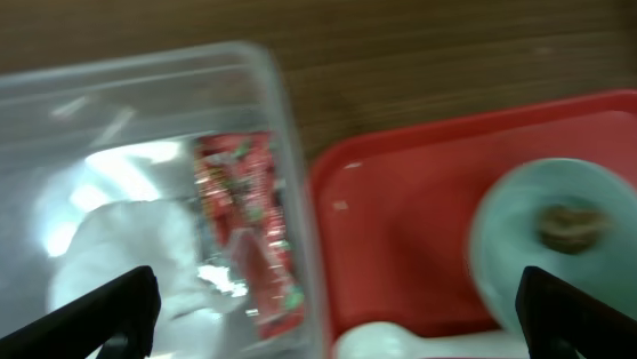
Q: aim check on the red tray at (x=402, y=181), tolerance 46 mm
A: Nope.
Q: If we only count the gripper's forward direction, how far is the red tray from the fingertips?
A: 165 mm.
